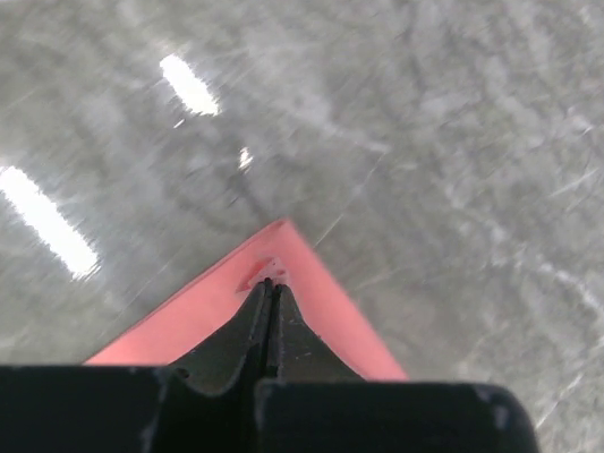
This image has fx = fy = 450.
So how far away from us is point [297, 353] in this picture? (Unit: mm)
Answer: 86 millimeters
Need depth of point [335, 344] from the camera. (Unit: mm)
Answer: 212 millimeters
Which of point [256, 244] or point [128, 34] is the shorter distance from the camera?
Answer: Point [128, 34]
